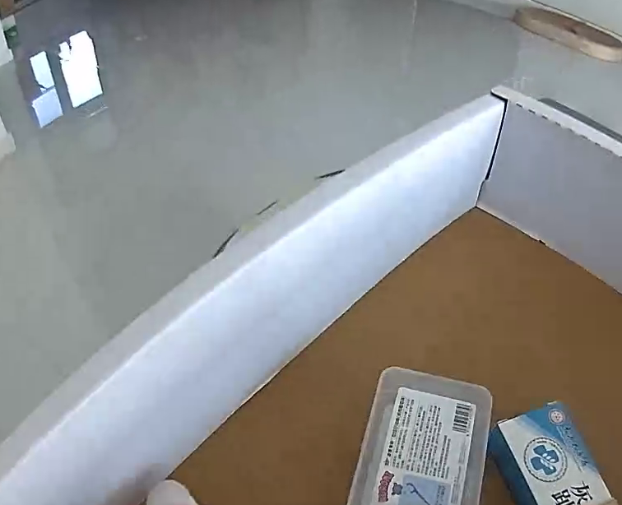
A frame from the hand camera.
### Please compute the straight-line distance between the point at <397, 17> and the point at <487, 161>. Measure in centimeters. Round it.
About 250 centimeters apart.

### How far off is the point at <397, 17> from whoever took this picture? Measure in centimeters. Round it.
It's roughly 252 centimeters from the lens.

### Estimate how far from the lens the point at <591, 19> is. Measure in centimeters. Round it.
Estimated at 236 centimeters.

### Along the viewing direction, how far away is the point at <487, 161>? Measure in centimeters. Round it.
The point at <487, 161> sits about 36 centimeters away.

